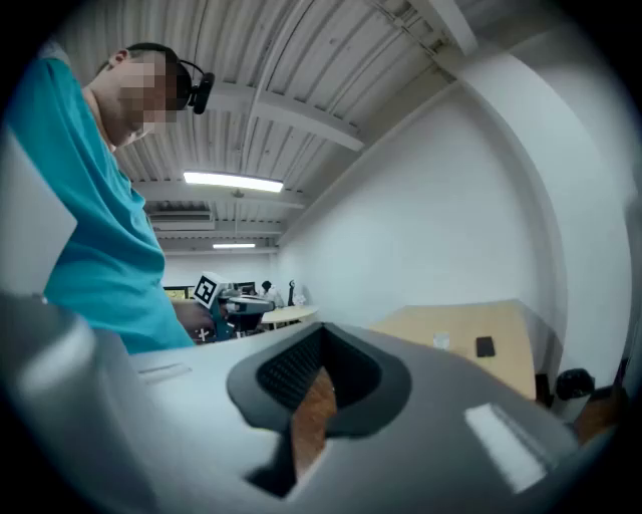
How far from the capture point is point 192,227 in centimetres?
290.4

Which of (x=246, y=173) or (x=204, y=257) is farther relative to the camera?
(x=204, y=257)

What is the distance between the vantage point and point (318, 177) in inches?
99.21

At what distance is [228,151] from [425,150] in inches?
92.24

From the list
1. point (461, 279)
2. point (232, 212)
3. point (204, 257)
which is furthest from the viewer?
point (204, 257)

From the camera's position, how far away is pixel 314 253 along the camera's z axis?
117.91 inches

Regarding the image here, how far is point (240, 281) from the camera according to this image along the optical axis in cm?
495.5

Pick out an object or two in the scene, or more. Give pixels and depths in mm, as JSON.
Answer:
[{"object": "cup", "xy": [439, 342], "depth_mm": 482}]

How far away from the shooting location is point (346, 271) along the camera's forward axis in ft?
7.188

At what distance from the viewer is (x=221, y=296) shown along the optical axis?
29.3 cm

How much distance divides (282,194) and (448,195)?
2.629 metres

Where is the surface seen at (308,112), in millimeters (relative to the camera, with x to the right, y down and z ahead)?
(-140, -1427, 1210)

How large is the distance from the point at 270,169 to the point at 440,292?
275.4 centimetres

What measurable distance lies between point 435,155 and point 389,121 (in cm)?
63.8

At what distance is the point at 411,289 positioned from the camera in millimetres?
1356

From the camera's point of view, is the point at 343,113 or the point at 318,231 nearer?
the point at 343,113

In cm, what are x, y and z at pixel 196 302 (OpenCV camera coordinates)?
(-30.8, 12.0, 29.8)

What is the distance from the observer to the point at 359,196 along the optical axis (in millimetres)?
1892
